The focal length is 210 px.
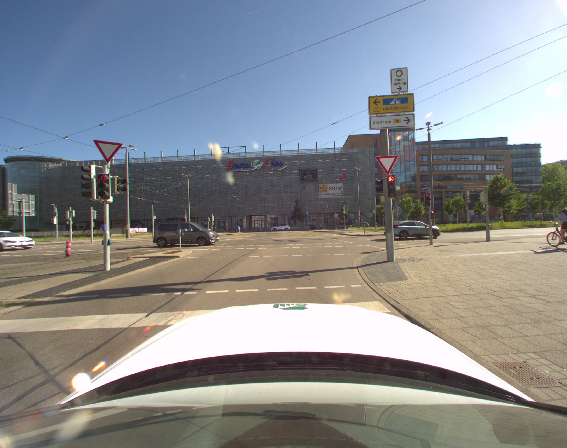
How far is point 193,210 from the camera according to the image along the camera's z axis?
6434 cm

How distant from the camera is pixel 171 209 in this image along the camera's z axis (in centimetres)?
6511

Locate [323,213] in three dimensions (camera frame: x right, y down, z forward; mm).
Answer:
(10907, -2689, 64899)

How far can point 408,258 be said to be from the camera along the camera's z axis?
8.36 m

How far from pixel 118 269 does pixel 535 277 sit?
11810 mm

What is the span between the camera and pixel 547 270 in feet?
17.5

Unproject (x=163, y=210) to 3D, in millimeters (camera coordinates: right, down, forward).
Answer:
(-37898, -3535, 65142)

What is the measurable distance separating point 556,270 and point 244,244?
14177mm

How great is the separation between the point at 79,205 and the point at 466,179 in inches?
4810

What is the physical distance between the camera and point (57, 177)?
66918 millimetres

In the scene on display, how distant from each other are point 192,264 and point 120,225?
7545 centimetres

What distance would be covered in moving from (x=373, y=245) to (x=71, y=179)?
300 ft

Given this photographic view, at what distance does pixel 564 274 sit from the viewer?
4.95m

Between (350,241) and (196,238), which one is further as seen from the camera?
(350,241)

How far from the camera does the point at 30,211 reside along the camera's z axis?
22.5 meters

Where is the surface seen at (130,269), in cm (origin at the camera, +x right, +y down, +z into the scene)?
(-538, 157, 727)

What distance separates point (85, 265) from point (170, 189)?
260ft

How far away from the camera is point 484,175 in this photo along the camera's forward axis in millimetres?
67968

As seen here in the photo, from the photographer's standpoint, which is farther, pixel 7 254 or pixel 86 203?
pixel 86 203

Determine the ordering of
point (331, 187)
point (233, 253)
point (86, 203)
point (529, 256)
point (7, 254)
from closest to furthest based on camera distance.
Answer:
point (529, 256) < point (233, 253) < point (7, 254) < point (331, 187) < point (86, 203)

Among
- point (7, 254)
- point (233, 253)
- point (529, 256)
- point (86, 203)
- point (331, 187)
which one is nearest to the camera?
point (529, 256)

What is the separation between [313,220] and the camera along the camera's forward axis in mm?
62953

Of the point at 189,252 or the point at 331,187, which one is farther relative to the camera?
the point at 331,187
